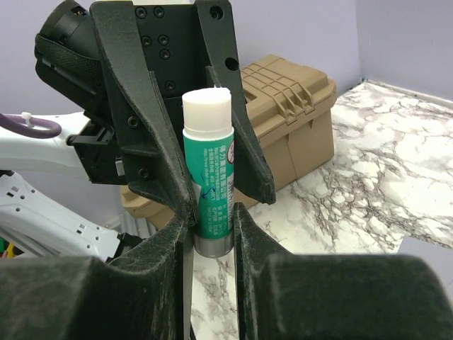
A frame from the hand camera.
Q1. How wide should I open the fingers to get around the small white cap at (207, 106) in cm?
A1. 1.7cm

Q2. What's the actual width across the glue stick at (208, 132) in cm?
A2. 1.7cm

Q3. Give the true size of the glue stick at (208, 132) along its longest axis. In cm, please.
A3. 7.2cm

